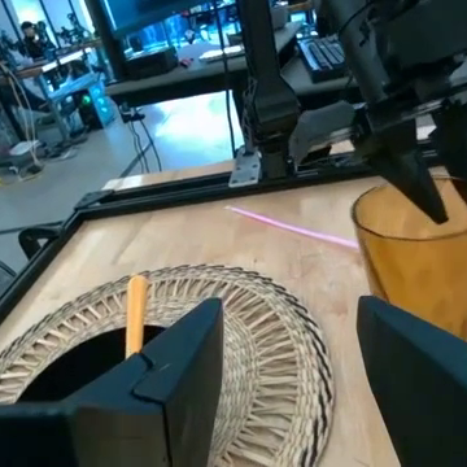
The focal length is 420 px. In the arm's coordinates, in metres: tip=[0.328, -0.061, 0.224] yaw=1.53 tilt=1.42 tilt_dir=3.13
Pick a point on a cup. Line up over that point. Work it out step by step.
Cup: pixel (424, 257)
Spot straight below the gripper: below the picture
Error right in the picture ≈ 0.084 m
Error up in the picture ≈ 0.135 m
Picture right, in the arm's axes = (cos(yaw), sin(yaw)) = (cos(1.53), sin(1.53)) = (0.041, 0.999)
Picture up, in the arm's axes = (-sin(yaw), cos(yaw)) = (-0.999, 0.041)
Move = error right × picture right + error up × picture up = 0.084 × (0.041, 0.999) + 0.135 × (-0.999, 0.041) = (-0.131, 0.089) m
New position = tip + move = (0.328, -0.061) + (-0.131, 0.089) = (0.197, 0.028) m
Length of the move = √((-0.131)² + 0.089²) = 0.158 m
Lined up before moving (within 0.02 m)? 0.158 ≥ 0.02, so no
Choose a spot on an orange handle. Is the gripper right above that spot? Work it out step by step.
Orange handle: pixel (136, 287)
Spot straight below the gripper: below the picture
Error right in the picture ≈ -0.143 m
Error up in the picture ≈ 0.232 m
Picture right, in the arm's axes = (cos(yaw), sin(yaw)) = (cos(1.53), sin(1.53)) = (0.041, 0.999)
Picture up, in the arm's axes = (-sin(yaw), cos(yaw)) = (-0.999, 0.041)
Move = error right × picture right + error up × picture up = -0.143 × (0.041, 0.999) + 0.232 × (-0.999, 0.041) = (-0.238, -0.133) m
New position = tip + move = (0.328, -0.061) + (-0.238, -0.133) = (0.090, -0.194) m
Length of the move = √((-0.238)² + (-0.133)²) = 0.273 m
Lined up (within 0.02 m)? 0.273 ≥ 0.02, so no
